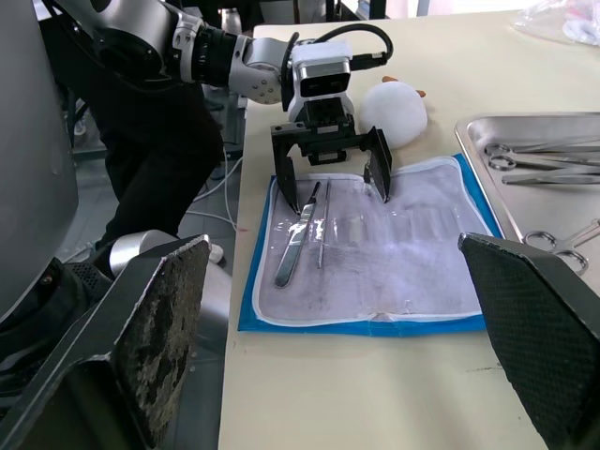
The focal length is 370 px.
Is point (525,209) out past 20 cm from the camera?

yep

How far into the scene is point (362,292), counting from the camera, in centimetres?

24.8 cm from the camera.

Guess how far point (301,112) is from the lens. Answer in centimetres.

Approximately 35.1 cm.

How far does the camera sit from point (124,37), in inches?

About 12.3 in from the camera.

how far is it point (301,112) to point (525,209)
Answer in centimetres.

I get 21.8 cm.

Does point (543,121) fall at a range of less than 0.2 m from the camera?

nope

